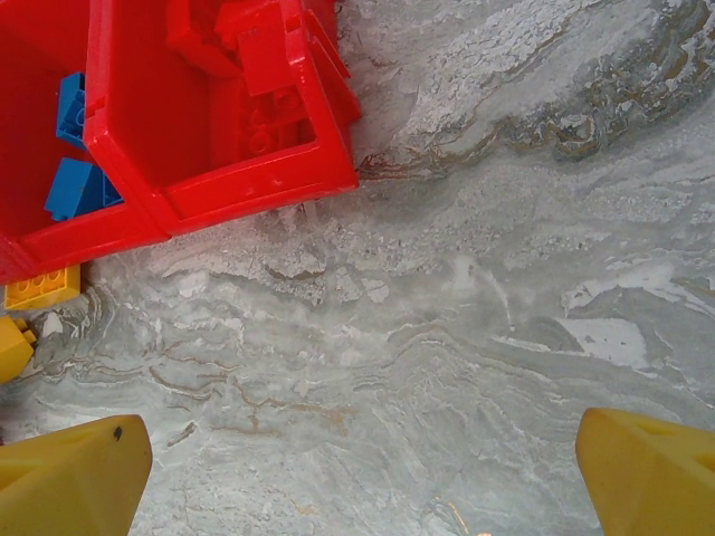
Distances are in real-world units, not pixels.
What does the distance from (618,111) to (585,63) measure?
31mm

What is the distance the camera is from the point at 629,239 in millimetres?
193

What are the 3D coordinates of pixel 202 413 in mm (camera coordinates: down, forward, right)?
(87, 259, -93)

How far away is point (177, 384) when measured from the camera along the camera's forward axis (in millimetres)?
270

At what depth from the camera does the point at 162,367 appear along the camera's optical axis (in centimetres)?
27.6

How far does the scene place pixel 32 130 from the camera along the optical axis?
1.011ft

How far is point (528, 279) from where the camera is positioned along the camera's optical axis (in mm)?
206

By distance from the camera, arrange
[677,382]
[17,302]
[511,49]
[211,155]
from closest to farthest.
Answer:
[677,382], [511,49], [211,155], [17,302]

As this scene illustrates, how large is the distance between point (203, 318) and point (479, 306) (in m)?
0.167

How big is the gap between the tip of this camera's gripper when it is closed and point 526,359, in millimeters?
131

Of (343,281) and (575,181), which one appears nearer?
(575,181)

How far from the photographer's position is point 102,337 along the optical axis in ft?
0.988

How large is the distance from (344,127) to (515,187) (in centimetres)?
9.2

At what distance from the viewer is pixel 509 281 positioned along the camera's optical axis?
0.685 feet

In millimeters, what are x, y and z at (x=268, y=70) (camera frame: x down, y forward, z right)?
(-97, 212, -44)

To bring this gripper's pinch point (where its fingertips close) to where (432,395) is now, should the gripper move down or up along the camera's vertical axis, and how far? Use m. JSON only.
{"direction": "down", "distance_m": 0.027}

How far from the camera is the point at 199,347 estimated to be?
0.882 ft

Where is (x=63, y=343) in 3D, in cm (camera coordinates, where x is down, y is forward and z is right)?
(5.5, 31.5, -21.6)

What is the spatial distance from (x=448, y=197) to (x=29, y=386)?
329mm

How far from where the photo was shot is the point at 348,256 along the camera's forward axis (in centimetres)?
24.3

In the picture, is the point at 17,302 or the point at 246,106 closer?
the point at 246,106

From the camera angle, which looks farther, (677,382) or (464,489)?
(464,489)

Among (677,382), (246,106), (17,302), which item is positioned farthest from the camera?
(17,302)

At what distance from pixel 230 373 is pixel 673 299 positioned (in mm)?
227

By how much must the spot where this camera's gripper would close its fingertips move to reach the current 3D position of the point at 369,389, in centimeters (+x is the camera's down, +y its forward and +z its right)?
(2.7, 13.1, 0.4)

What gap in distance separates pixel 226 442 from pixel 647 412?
212 mm

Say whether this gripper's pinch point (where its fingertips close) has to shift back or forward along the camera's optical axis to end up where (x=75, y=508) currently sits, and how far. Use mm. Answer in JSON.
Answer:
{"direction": "back", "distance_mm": 22}
